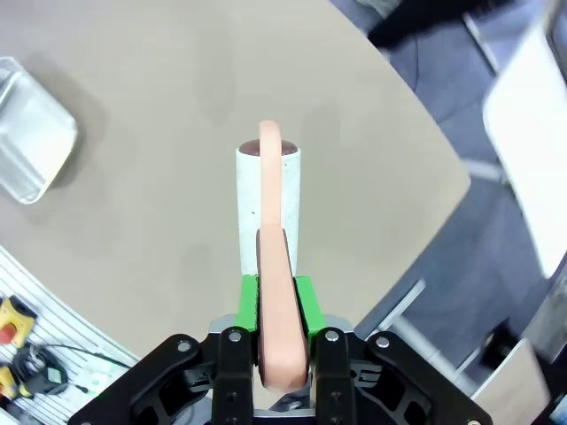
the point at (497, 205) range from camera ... 173 cm
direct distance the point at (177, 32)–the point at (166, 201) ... 23 cm
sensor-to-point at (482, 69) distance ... 149 cm
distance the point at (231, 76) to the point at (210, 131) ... 8 cm
